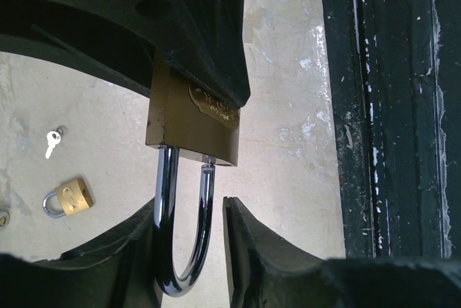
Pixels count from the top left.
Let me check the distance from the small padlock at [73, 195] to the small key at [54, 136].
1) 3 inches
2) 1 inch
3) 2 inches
1) 3 inches
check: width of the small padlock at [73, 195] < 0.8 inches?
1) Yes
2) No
2) No
